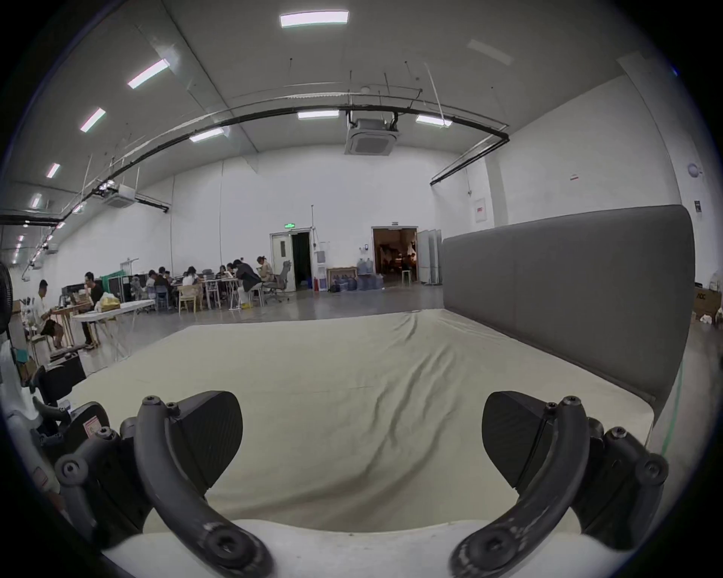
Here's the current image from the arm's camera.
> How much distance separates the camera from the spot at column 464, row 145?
about 6432 millimeters
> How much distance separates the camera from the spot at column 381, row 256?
about 7839 millimeters
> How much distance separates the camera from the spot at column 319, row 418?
about 458 millimeters
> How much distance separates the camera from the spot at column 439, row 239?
about 6499 millimeters
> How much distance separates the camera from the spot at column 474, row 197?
about 7227 millimeters
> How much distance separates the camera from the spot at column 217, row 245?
about 6438 millimeters
